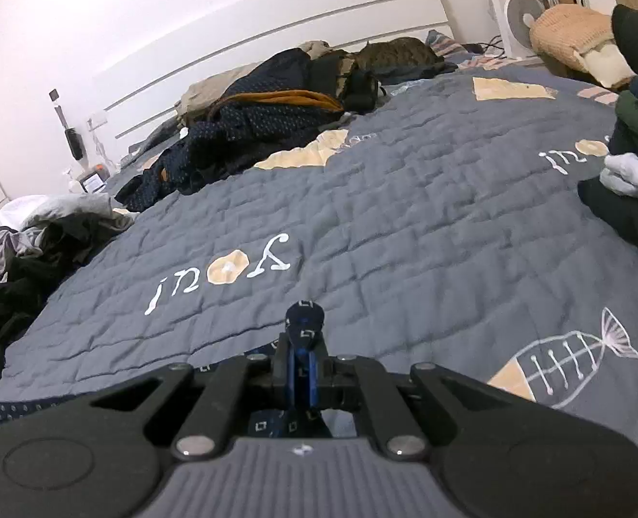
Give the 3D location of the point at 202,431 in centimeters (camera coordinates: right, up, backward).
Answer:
(-2.2, -3.3, -6.1)

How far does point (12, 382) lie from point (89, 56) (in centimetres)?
176.5

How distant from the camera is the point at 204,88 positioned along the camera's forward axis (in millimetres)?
1225

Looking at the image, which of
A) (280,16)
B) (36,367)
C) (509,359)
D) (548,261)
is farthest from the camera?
(280,16)

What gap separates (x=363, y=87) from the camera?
2.799ft

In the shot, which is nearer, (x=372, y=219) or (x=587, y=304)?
(x=587, y=304)

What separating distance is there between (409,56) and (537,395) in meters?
1.212

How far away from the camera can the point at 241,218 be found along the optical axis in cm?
55.7

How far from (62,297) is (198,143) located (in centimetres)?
43.2

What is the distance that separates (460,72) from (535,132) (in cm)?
58.2

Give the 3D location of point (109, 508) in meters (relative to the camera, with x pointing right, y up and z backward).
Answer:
(-0.030, -0.037, -0.036)

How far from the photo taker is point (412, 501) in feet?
0.143

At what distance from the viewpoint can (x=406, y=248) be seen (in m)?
0.364

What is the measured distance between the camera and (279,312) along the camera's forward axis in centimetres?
35.5

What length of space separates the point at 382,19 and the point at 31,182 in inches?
89.41

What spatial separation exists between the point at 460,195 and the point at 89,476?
0.434 meters

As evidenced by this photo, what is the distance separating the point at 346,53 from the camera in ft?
3.574

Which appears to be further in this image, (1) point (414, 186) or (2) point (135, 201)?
(2) point (135, 201)

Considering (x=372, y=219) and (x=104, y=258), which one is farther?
(x=104, y=258)

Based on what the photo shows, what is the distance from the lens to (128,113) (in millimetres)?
1530

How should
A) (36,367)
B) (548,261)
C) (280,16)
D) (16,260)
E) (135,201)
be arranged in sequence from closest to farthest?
1. (548,261)
2. (36,367)
3. (16,260)
4. (135,201)
5. (280,16)

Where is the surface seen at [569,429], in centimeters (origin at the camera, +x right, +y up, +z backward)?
(5.1, -3.4, -5.3)

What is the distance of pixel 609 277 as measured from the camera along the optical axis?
0.234 meters
